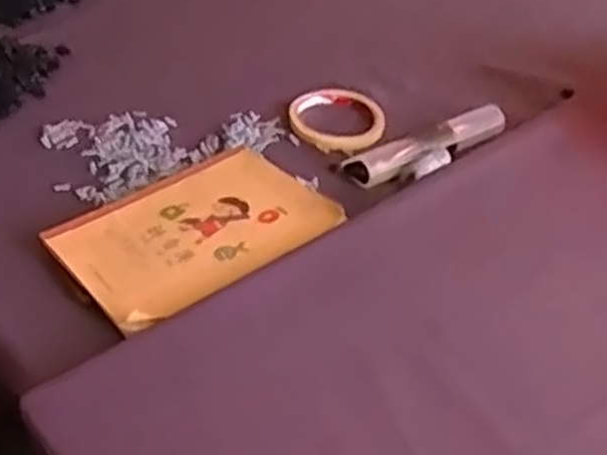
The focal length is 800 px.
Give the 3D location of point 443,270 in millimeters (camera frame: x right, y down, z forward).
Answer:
(103, 34, 608)

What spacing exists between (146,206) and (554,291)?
334 mm

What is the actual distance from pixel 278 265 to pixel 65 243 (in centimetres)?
17.7

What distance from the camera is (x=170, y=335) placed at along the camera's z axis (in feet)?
1.786

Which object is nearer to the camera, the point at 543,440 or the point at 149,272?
the point at 543,440

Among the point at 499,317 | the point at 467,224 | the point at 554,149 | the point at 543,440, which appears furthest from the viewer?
the point at 554,149

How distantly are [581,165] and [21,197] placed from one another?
50.3cm

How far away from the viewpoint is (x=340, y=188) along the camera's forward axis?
73.2 centimetres

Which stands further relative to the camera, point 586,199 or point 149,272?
point 586,199

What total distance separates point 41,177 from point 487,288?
0.428 meters

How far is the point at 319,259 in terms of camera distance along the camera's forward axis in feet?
2.019

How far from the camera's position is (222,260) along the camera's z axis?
626 millimetres

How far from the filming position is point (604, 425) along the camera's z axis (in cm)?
51.6

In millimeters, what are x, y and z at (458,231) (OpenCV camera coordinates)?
(121, 5, 647)

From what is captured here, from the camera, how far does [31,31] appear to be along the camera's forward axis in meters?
1.020

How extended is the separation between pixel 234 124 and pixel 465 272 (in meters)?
0.295

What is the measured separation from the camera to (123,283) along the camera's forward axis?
0.595 metres

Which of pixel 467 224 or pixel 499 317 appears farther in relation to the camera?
pixel 467 224

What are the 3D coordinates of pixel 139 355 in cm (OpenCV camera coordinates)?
(-11.1, 8.7, 52.3)

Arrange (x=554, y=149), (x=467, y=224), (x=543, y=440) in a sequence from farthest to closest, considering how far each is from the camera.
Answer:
1. (x=554, y=149)
2. (x=467, y=224)
3. (x=543, y=440)

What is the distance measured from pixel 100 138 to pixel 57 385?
33.3cm

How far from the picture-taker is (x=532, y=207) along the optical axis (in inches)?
26.53

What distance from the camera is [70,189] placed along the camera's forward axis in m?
0.712
